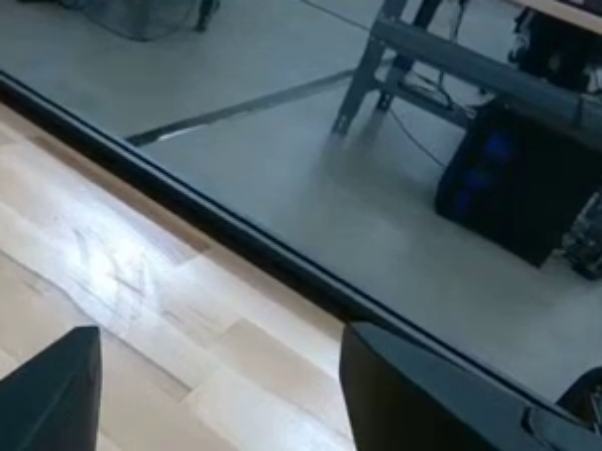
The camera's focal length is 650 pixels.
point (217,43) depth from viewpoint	365.7 cm.
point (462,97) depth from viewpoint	338.5 cm.
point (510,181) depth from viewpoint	263.1 cm.
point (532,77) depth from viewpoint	267.1 cm.
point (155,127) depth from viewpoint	251.7 cm.
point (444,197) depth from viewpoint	277.1 cm.
